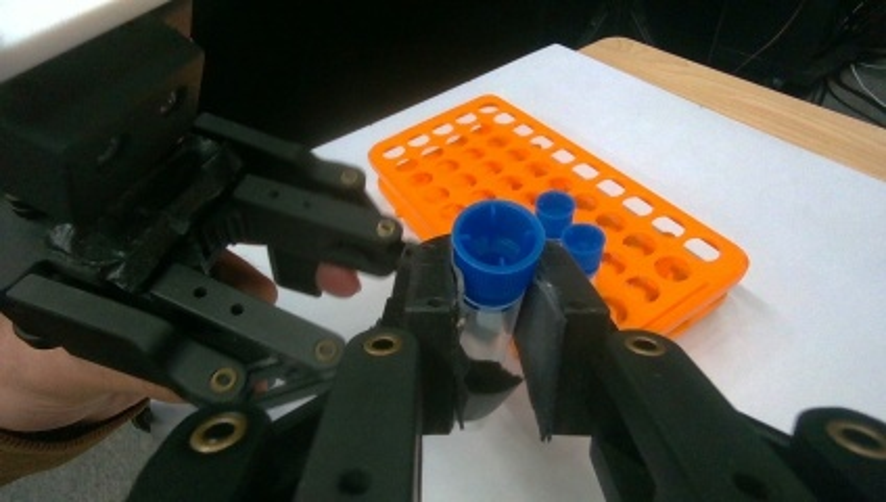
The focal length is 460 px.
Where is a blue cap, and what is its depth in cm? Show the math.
Position in the image: (496, 229)
Edge pixels: (498, 201), (498, 308)
Span in pixels = 308 - 201 = 107 px
Real span ≈ 1.8 cm
Depth = focal length · real span / span in pixels = 460 · 1.8 / 107 = 7.7 cm
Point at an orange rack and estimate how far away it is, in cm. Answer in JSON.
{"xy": [477, 153], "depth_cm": 33.9}
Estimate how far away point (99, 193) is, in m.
0.107
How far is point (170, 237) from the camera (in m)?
0.118
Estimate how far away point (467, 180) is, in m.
0.318
